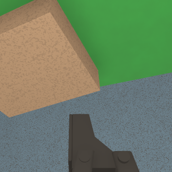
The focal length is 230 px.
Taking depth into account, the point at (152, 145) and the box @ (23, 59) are 443 mm apart.
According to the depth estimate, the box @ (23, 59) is 335 mm from the camera.
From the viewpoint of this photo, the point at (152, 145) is 631 mm away.
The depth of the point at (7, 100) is 410 mm.
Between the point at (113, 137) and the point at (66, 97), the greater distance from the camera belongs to the point at (113, 137).
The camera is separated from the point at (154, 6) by 334 mm.
